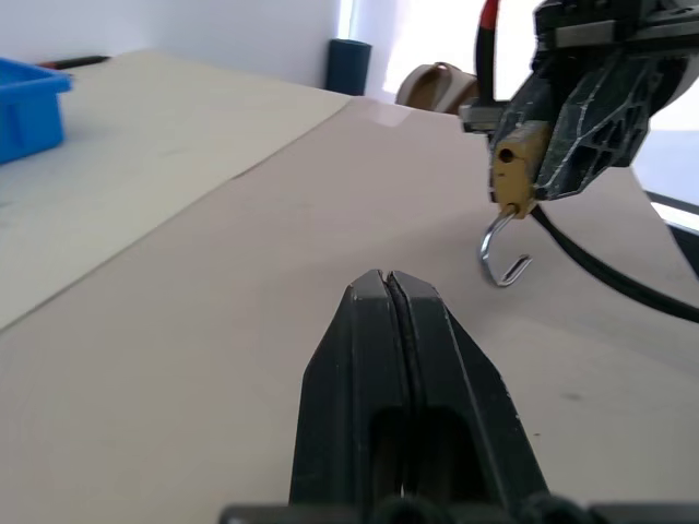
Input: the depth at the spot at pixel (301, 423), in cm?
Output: 6.1 cm, roughly.
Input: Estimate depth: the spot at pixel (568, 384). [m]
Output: Estimated at 0.218 m.
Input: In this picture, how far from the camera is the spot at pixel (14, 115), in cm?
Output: Maybe 33.6 cm.
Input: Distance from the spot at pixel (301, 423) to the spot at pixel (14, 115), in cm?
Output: About 40.3 cm.
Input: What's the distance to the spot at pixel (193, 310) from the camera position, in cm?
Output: Approximately 23.6 cm.
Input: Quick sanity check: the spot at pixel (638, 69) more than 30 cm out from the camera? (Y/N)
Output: N
